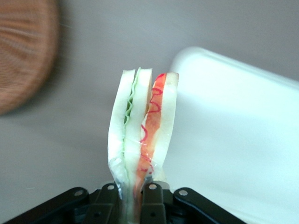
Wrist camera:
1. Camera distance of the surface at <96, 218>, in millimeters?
That's 83 millimeters.
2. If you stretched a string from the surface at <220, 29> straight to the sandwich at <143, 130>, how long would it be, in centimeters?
Best guess: 22.2 centimeters.
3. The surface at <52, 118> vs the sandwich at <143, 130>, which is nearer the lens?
It's the sandwich at <143, 130>.
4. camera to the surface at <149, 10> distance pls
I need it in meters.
0.271 meters or so.
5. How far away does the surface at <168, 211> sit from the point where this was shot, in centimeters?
Roughly 10.6 centimeters.
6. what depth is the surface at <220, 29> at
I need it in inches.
The depth is 10.6 inches.
